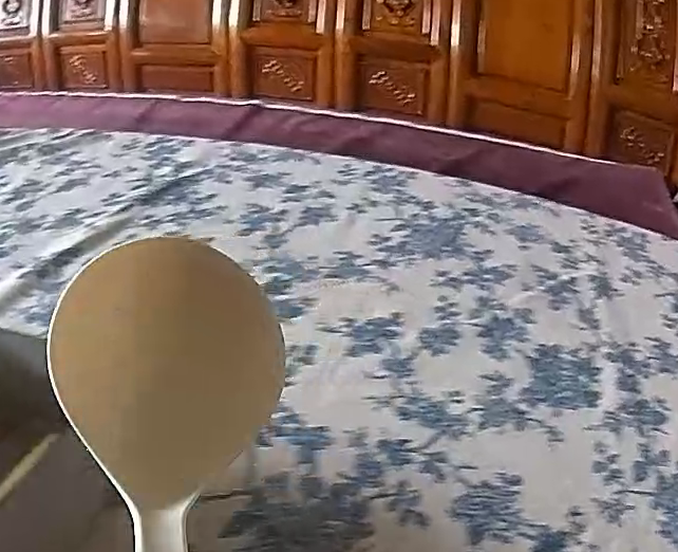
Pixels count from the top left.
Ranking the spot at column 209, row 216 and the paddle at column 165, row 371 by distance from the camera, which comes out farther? The spot at column 209, row 216.
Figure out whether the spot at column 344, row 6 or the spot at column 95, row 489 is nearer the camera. The spot at column 95, row 489.
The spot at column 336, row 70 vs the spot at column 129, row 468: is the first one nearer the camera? No.
